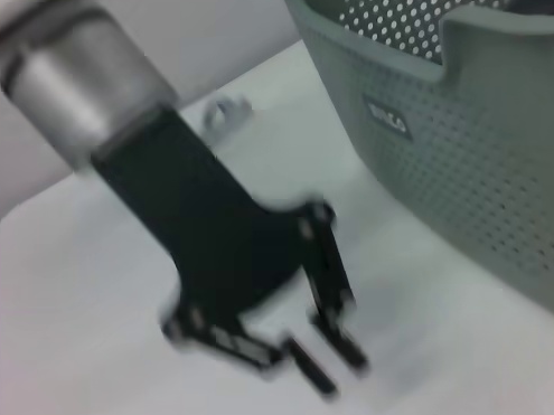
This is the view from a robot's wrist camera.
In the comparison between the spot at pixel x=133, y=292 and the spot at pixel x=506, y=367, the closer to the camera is the spot at pixel x=506, y=367.
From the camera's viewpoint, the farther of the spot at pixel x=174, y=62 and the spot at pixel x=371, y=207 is the spot at pixel x=174, y=62.
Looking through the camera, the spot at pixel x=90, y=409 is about 48cm away.
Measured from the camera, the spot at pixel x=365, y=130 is 48cm away.
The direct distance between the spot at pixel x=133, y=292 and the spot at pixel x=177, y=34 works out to 37cm.
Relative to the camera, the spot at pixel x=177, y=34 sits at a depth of 82cm.
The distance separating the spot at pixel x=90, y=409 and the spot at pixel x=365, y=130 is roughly 28cm.
